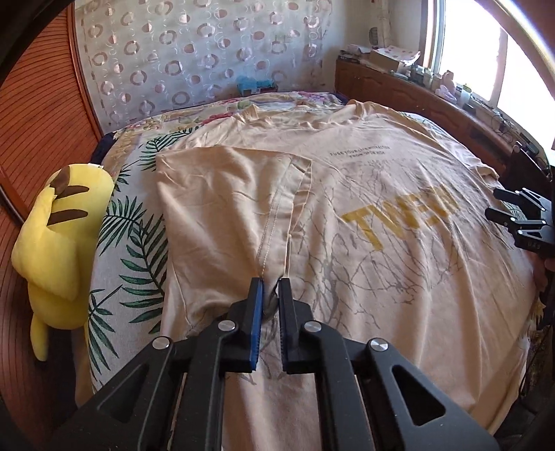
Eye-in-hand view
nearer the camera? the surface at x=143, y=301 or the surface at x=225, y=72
surface at x=143, y=301
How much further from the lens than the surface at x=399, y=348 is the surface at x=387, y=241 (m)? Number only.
0.054
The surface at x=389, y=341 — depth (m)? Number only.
0.112
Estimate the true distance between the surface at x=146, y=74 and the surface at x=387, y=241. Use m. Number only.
1.979
